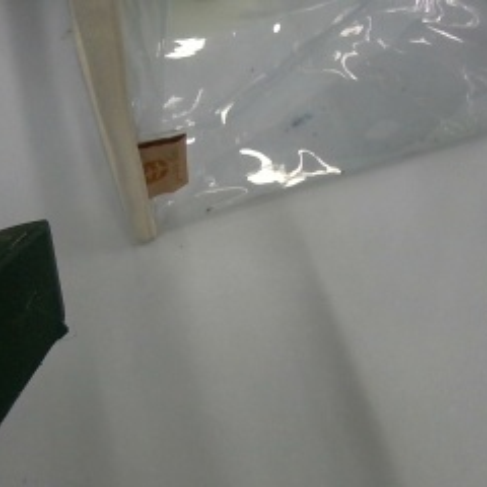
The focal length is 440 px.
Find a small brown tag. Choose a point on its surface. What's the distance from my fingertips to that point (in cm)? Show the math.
Where the fingertips would meet: pixel (281, 268), depth ≈ 11.2 cm
Small brown tag: pixel (165, 151), depth ≈ 15.1 cm
Forward = object depth - fingertip depth = 15.1 - 11.2 = 3.9 cm
Right of the fingertips ≈ -3.7 cm
Down from the fingertips ≈ -3.8 cm
Distance = sqrt(forward^2 + right^2 + down^2) = sqrt(3.9^2 + (-3.7)^2 + (-3.8)^2) = 6.6 cm
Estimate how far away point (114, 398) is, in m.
0.173
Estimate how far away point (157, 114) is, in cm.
21.8
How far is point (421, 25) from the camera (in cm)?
22.9
